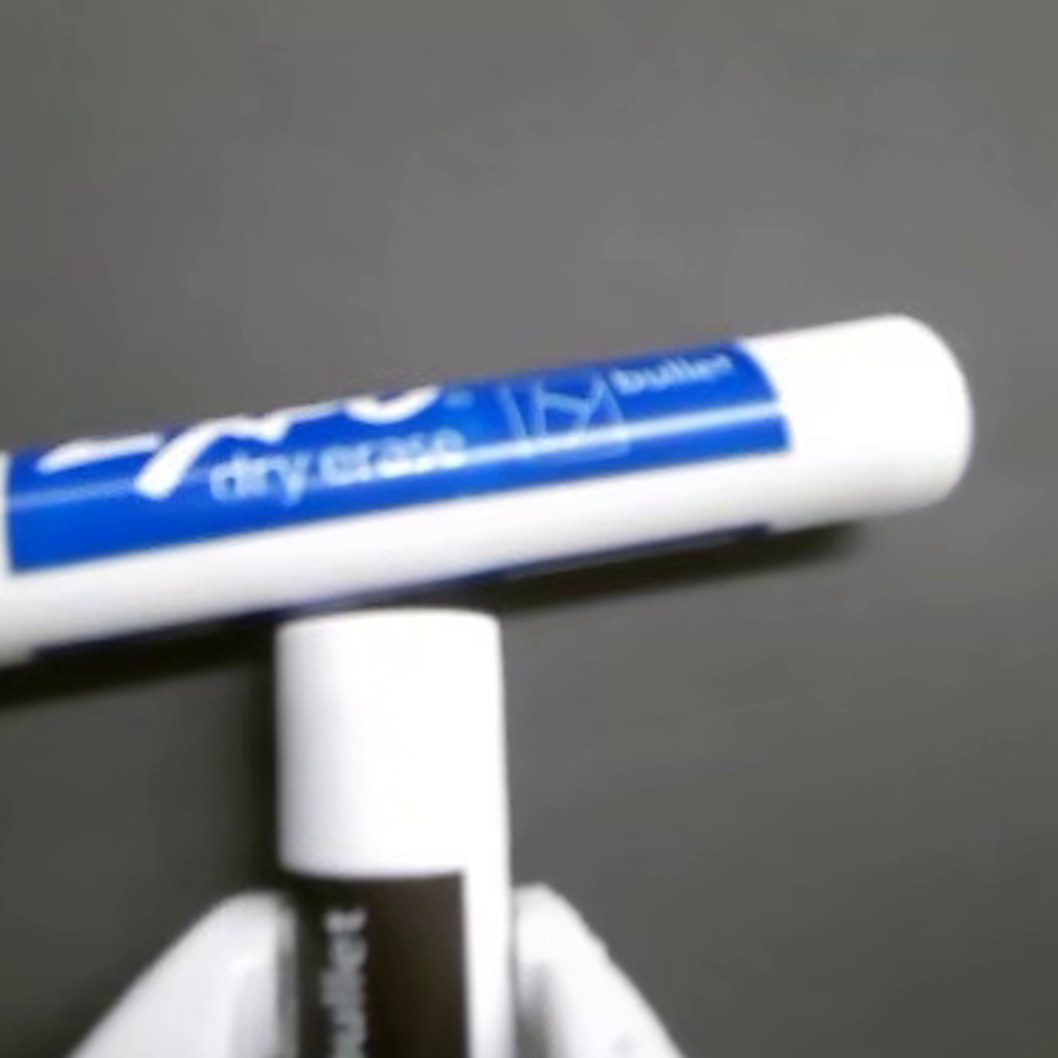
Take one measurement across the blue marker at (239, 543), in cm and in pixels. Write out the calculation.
Real size ≈ 1.6 cm
Edge pixels: (221, 418), (249, 612)
Apparent size = √((249 - 221)² + (612 - 418)²) = 196 px
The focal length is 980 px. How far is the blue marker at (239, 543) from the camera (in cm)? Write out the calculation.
Distance = focal length · real size / apparent size = 980 · 1.6 / 196 = 8.0 cm
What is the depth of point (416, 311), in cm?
10.4
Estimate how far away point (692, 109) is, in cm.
11.6
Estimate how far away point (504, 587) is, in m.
0.097
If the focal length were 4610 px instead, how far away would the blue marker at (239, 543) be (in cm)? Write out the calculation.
Distance = focal length · real size / apparent size = 4610 · 1.6 / 196 = 37.6 cm
